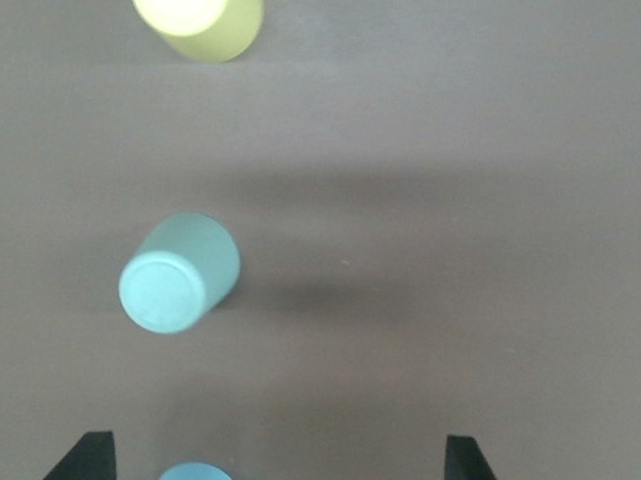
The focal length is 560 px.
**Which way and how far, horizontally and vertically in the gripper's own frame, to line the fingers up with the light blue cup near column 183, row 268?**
left by 7.6 cm; up by 2.3 cm

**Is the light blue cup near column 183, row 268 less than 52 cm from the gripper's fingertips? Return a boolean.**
true

